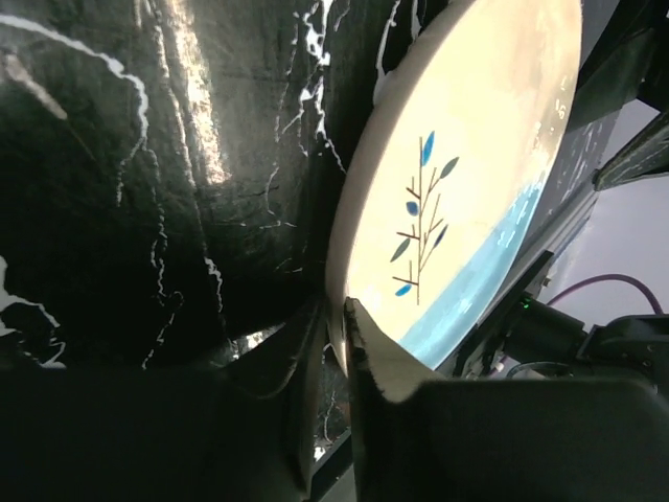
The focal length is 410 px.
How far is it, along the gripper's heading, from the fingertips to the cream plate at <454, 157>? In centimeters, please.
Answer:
6.1
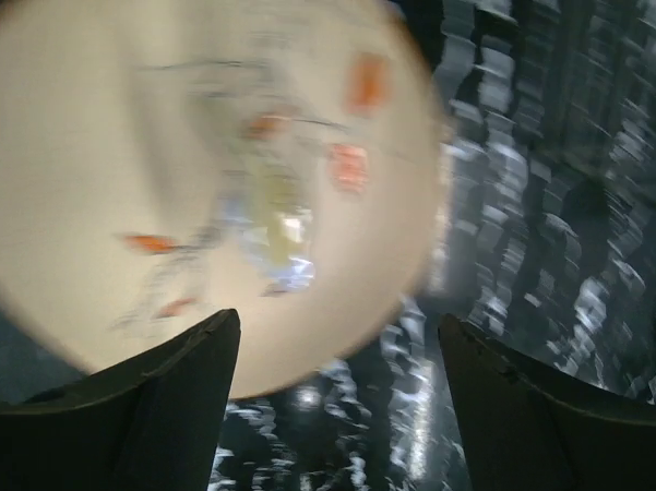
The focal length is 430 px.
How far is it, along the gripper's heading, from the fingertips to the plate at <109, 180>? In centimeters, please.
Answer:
6.1
